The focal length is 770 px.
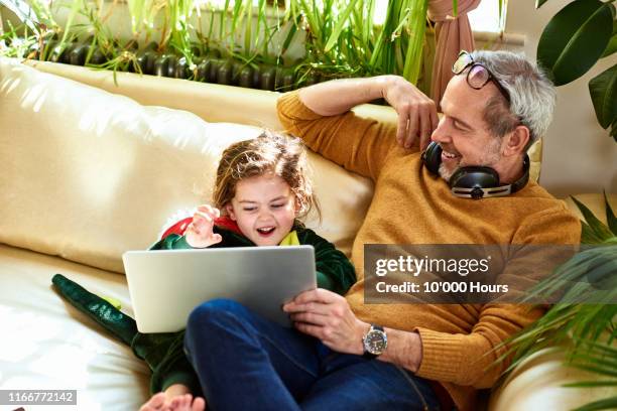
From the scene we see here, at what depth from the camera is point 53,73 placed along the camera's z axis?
88.6 inches

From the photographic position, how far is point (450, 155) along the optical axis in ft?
5.59

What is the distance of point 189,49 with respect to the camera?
7.68ft

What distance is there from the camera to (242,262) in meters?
1.34

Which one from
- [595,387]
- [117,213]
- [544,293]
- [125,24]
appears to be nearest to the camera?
[595,387]

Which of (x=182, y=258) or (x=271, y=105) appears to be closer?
(x=182, y=258)

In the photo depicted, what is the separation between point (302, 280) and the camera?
1397 millimetres

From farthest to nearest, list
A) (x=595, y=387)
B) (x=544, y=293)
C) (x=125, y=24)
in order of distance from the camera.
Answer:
(x=125, y=24) > (x=544, y=293) > (x=595, y=387)

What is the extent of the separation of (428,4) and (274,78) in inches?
21.4

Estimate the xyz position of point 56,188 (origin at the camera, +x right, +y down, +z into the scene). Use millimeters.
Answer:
(-629, -42, 1924)

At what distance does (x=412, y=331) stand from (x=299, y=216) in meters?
0.40

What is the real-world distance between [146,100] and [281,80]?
0.41 m

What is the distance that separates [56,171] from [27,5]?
0.72 meters

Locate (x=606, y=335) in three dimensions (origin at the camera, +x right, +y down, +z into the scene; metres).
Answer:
(0.56, 0.24, 1.44)

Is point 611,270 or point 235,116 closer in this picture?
point 611,270

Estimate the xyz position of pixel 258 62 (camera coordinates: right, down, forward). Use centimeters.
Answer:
(-16, -45, 243)

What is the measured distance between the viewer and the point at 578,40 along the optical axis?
1795 millimetres

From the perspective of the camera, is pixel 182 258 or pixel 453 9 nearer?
pixel 182 258

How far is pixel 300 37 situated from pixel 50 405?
1365mm

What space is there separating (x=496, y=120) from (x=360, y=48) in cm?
71

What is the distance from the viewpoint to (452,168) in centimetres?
171

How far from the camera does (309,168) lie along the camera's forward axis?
1829mm

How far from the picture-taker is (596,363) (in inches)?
47.9
